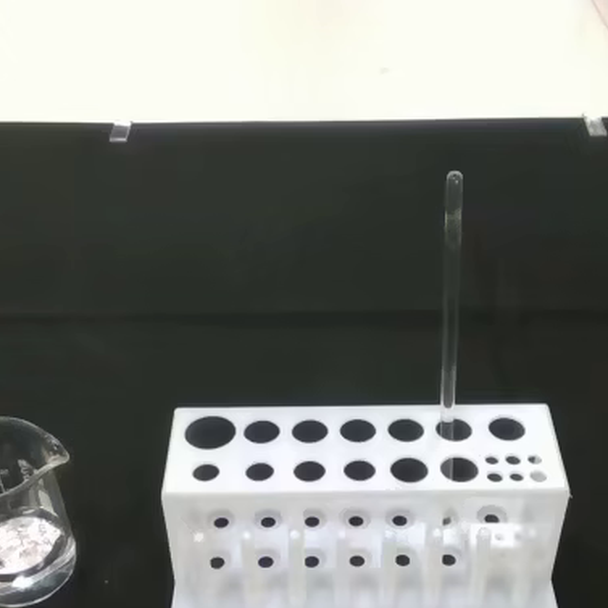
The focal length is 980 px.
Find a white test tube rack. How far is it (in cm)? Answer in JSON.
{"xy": [365, 516], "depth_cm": 57.4}
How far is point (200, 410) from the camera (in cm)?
59.9
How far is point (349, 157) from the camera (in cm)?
100.4
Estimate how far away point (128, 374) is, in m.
0.756
